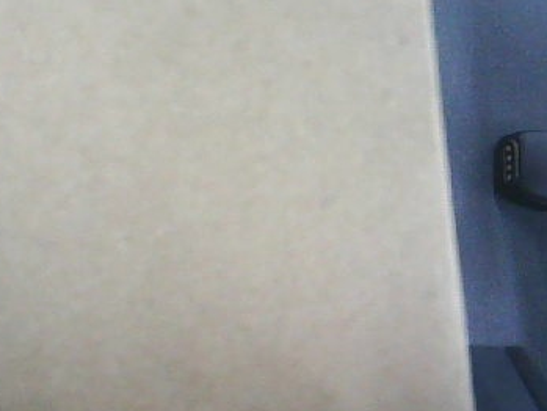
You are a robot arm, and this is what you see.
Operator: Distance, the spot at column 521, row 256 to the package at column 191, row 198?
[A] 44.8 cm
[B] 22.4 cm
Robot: A
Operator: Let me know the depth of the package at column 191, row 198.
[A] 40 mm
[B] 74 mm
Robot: B
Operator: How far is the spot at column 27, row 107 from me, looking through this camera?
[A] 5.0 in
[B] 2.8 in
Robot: B
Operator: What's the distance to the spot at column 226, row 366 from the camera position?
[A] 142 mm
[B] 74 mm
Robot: B
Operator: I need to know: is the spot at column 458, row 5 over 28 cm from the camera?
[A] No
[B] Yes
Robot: B
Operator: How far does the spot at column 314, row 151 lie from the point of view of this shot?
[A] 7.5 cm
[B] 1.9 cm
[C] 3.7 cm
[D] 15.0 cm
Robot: A
